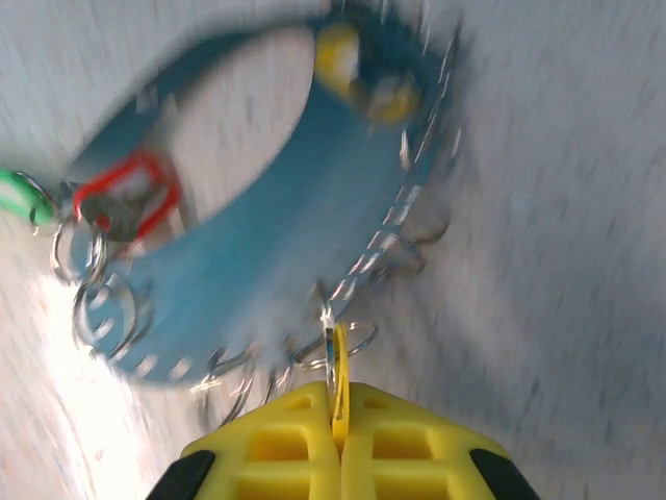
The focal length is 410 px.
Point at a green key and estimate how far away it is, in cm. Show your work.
Pixel: (24, 198)
Opposite edges: (16, 214), (33, 181)
Span in the image = sqrt((33 - 16)^2 + (214 - 181)^2) = 37 px
Physical span ≈ 1.4 cm
Depth = focal length * physical span / span in the image = 410 * 1.4 / 37 = 15.5 cm
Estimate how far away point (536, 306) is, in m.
0.158
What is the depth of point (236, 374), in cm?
14.4
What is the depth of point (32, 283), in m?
0.146
